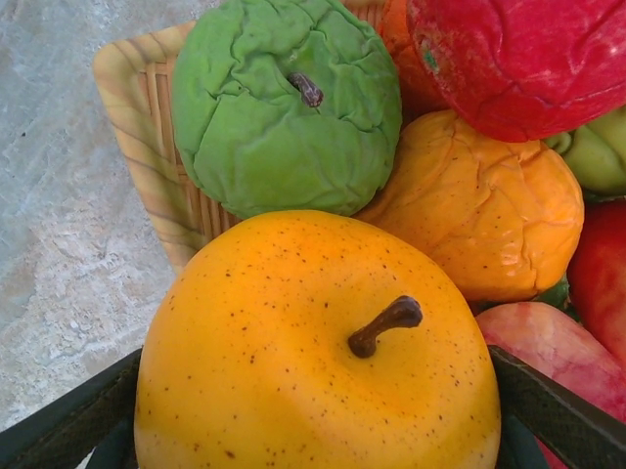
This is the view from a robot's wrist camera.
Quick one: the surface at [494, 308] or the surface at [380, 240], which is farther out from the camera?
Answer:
surface at [494, 308]
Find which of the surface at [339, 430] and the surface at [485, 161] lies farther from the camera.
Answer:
surface at [485, 161]
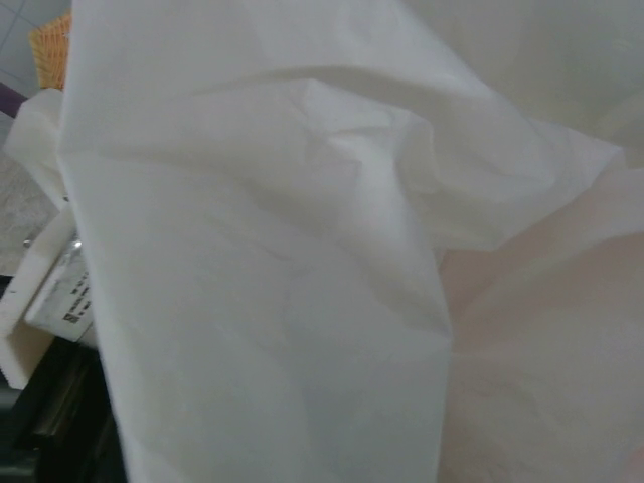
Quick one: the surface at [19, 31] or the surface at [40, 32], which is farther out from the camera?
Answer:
surface at [19, 31]
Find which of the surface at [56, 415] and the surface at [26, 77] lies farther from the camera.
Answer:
surface at [26, 77]
